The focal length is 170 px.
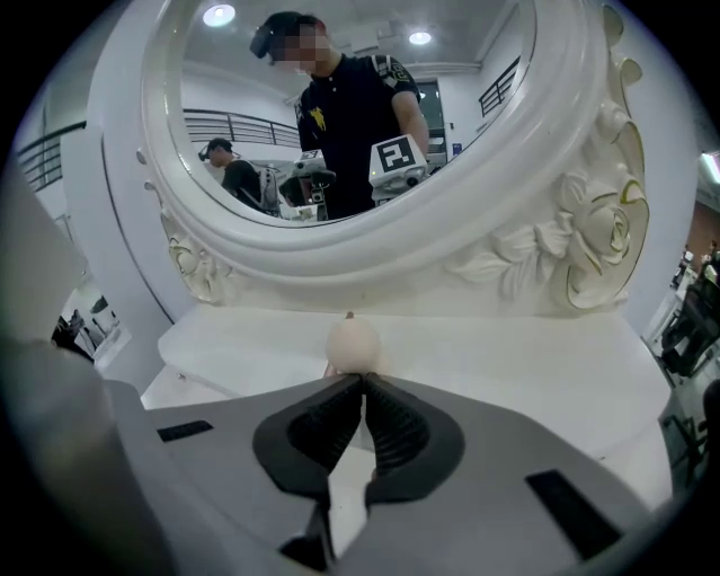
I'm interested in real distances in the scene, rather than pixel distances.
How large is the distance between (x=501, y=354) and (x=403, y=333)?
0.09m

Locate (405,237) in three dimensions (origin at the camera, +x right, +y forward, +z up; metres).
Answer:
(0.031, 0.113, 0.035)

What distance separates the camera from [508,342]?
11.9cm

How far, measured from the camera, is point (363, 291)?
17.0cm

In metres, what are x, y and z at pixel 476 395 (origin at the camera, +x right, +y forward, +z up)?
(0.081, 0.093, -0.075)

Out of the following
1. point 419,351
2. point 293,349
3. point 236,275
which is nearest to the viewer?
point 419,351

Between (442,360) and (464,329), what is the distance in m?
0.04

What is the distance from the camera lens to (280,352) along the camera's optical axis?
0.16m

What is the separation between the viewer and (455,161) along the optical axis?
0.08 meters

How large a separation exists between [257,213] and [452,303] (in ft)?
0.82

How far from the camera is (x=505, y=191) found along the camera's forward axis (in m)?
0.08

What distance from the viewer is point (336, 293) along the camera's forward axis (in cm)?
18.0

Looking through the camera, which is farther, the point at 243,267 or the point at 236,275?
the point at 236,275

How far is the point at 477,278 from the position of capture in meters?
0.13

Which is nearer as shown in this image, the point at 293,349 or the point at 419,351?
the point at 419,351

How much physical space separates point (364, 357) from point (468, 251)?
110mm

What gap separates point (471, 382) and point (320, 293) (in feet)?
0.54

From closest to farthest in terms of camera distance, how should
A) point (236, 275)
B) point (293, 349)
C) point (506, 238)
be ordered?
point (506, 238) → point (293, 349) → point (236, 275)

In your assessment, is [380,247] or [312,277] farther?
[312,277]

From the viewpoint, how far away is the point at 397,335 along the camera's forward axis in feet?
0.52

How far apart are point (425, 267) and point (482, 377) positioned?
0.10m

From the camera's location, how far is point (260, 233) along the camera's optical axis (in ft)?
0.52

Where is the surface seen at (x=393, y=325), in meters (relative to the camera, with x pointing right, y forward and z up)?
(0.034, 0.168, -0.038)
